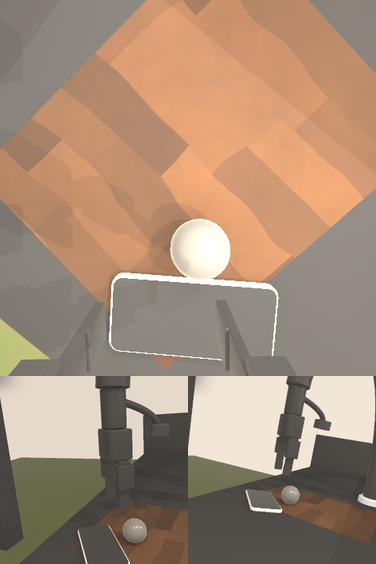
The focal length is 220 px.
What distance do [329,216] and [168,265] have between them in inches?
6.11

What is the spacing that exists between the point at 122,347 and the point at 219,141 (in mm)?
213

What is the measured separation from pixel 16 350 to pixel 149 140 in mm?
1438

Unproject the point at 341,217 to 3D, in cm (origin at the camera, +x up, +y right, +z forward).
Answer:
(-2.7, 14.0, 21.7)

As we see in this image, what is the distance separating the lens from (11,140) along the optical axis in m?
0.197

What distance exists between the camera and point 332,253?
21.8 cm

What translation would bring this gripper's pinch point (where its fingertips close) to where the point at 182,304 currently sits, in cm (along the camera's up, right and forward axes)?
(-3.0, 1.1, 7.3)

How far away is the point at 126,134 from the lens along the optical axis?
0.664 feet

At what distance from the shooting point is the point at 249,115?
207 millimetres

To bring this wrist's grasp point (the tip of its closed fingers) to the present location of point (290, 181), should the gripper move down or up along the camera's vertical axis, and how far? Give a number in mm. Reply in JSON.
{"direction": "up", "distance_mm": 84}

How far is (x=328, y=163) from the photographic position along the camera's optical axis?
0.213 meters

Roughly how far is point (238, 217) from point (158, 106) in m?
0.126

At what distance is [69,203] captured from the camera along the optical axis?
203 millimetres

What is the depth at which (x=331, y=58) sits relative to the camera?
20.8cm

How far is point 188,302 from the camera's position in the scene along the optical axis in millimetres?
206

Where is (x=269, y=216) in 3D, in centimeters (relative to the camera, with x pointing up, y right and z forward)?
(-2.5, 7.4, 21.3)

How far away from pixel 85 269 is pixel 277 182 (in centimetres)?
20.0

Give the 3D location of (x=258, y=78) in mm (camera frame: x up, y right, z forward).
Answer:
(99, 63, 206)

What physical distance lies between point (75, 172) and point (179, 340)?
185 millimetres

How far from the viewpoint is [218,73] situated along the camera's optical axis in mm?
204
